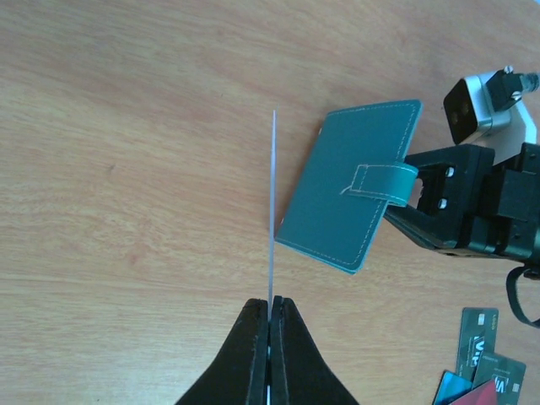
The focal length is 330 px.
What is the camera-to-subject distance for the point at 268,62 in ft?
0.789

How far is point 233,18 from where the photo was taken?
23.0 cm

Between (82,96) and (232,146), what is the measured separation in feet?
0.315

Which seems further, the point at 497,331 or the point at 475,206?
the point at 497,331

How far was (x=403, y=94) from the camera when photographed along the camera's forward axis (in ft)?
0.955

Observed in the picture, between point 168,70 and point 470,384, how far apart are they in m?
0.395

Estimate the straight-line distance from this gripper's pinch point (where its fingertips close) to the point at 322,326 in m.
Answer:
0.184

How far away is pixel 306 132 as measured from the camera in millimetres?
254

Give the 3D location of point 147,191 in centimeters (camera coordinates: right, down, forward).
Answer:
(-7.6, -0.5, 20.9)

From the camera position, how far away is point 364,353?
0.912 ft

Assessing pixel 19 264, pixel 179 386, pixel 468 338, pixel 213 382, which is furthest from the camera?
pixel 468 338

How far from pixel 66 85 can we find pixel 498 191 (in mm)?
253

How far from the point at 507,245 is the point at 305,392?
17.4cm

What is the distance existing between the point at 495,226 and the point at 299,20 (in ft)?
0.641

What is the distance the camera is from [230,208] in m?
0.231

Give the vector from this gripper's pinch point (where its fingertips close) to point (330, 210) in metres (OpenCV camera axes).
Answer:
(0.038, -0.027, 0.107)

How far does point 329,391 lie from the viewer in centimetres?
5.3

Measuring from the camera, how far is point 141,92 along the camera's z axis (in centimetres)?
20.7

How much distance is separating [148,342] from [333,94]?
0.735 feet

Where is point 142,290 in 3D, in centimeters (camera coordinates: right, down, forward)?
(-7.9, 5.7, 20.9)

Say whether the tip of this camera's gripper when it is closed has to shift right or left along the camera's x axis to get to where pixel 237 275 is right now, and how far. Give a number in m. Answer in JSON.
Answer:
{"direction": "left", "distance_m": 0.022}

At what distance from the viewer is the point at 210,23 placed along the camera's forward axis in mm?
223

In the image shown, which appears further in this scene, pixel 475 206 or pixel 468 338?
pixel 468 338

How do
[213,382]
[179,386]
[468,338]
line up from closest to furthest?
1. [213,382]
2. [179,386]
3. [468,338]

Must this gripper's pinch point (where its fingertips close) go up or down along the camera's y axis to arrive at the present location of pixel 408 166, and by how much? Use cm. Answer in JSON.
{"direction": "up", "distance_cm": 5.1}

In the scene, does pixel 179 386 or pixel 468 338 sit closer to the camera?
pixel 179 386

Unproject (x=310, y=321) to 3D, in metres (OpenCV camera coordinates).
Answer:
(0.033, 0.095, 0.257)
